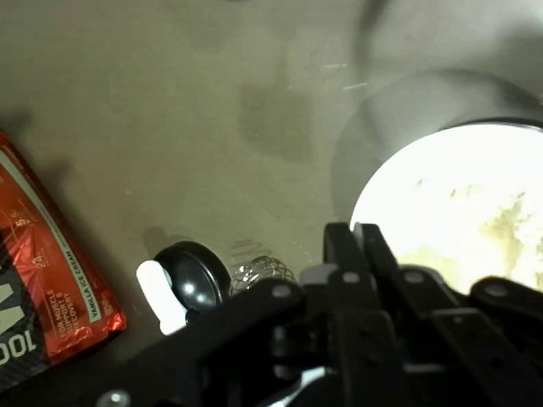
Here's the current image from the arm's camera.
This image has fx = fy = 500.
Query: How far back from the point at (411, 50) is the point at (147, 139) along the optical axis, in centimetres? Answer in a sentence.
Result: The additional distance from the camera to the point at (147, 139), beyond the point at (411, 50), is 14.3 cm.
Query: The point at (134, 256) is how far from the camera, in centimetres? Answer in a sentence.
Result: The image puts the point at (134, 256) at a depth of 54.8 cm.
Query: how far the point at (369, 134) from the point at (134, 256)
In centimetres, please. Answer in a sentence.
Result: The actual distance between the point at (369, 134) and the point at (134, 256) is close to 30.2 cm.
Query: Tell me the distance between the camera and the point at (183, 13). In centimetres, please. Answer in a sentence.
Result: Seen from the camera, the point at (183, 13) lies at a depth of 43.2 cm.
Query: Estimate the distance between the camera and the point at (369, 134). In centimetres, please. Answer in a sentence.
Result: In camera coordinates, the point at (369, 134) has a depth of 37.9 cm.
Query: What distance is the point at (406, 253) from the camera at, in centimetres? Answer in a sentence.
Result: The depth of the point at (406, 253) is 31.7 cm.
